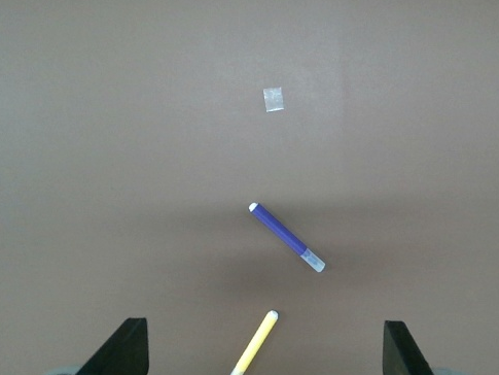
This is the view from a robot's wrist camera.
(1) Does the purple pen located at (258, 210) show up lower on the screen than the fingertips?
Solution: no
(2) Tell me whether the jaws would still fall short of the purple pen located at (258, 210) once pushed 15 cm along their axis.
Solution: yes
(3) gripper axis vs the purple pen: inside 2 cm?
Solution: no
